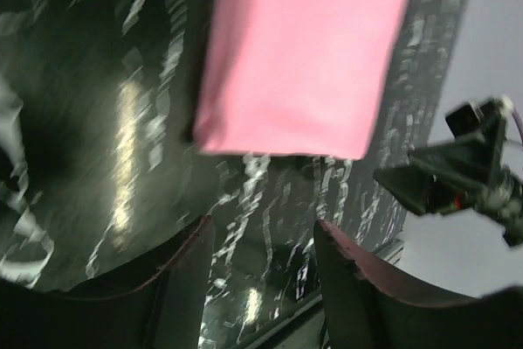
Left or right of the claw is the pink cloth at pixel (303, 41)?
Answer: right
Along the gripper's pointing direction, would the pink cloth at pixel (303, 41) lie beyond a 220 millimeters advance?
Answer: no
